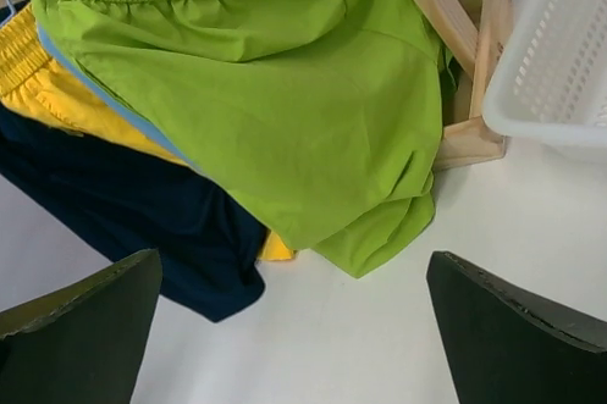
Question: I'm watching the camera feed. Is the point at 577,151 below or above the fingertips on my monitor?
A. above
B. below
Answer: A

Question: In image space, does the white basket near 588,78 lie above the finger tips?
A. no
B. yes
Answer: B

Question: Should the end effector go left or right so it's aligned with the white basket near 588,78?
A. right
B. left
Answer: A

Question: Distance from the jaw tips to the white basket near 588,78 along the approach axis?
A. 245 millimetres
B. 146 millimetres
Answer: A

